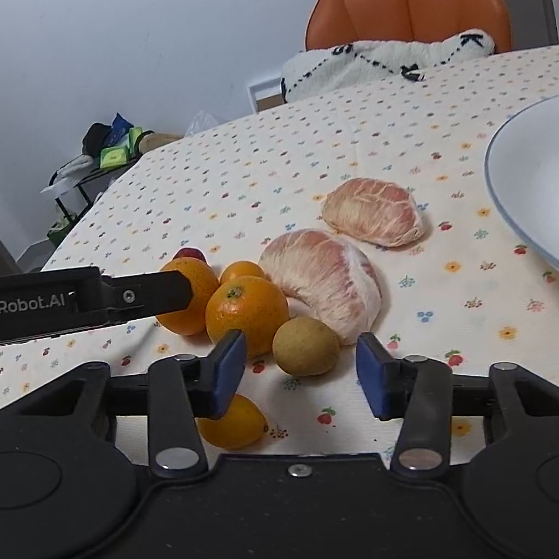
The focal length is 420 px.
A grasp on the round yellow-green fruit @ [305, 343] requires a jaw opening of about 2.8 cm.
The distance between the lens and the round yellow-green fruit @ [305, 343] is 16.6 cm.
